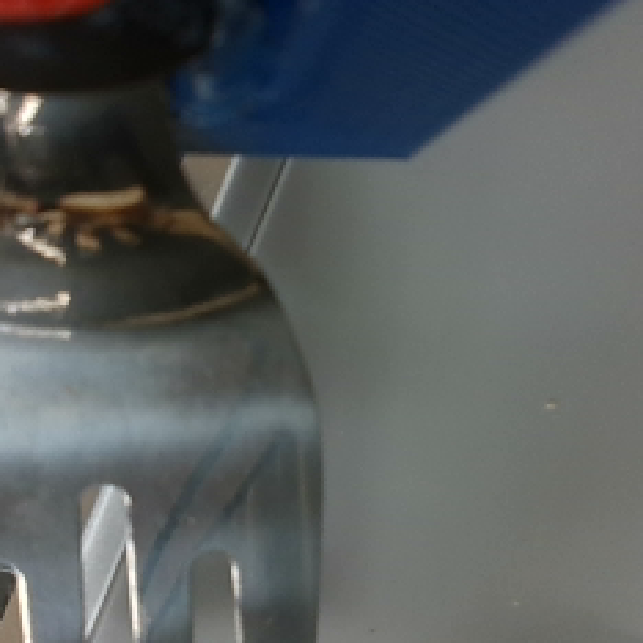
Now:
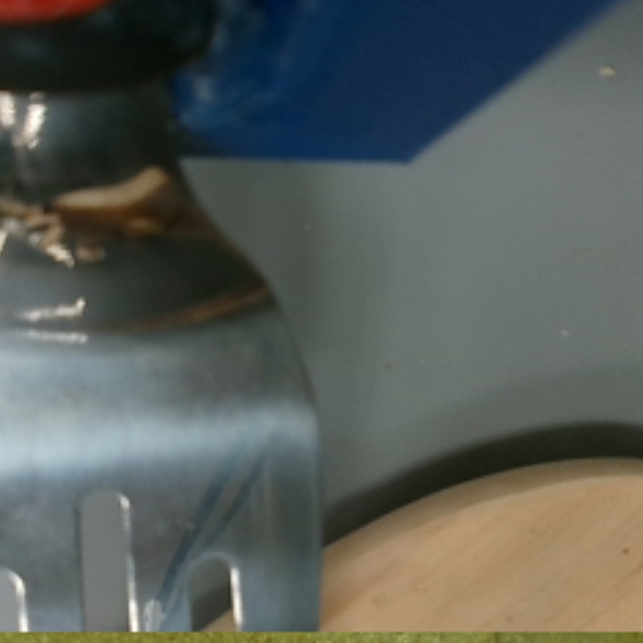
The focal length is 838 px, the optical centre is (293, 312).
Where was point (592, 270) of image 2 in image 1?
[537, 552]
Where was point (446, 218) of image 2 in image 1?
[420, 513]
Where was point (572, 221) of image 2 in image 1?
[522, 515]
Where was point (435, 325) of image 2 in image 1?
[409, 596]
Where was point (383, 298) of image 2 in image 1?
[367, 575]
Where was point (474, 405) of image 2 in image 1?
out of view
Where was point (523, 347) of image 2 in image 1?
[480, 613]
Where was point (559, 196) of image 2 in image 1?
[511, 496]
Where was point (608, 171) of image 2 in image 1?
[551, 477]
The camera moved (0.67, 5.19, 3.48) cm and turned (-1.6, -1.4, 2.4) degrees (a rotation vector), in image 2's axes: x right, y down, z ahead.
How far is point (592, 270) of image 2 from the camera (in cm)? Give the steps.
Same point in image 1: (537, 552)
Lens distortion: small
Without the rotation = (537, 552) rotated by (1.6, 1.4, -2.4) degrees = (567, 518)
Parallax in y = 518 - 270 = 248 px
Pixels from centre = 518 - 312 = 206 px
Depth = (focal length * move down - pixels from centre * move ahead) / parallax = (838 * 5.19 - 206 * 3.48) / 248 = (4349.22 - 716.88) / 248 = 3632.34 / 248 = 14.6 cm
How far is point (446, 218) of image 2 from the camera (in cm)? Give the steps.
Same point in image 1: (420, 513)
Lens distortion: small
Without the rotation = (420, 513) rotated by (1.6, 1.4, -2.4) degrees = (448, 483)
Parallax in y = 483 - 218 = 265 px
Pixels from centre = 483 - 312 = 171 px
Depth = (focal length * move down - pixels from centre * move ahead) / parallax = (838 * 5.19 - 171 * 3.48) / 265 = (4349.22 - 595.08) / 265 = 3754.14 / 265 = 14.2 cm
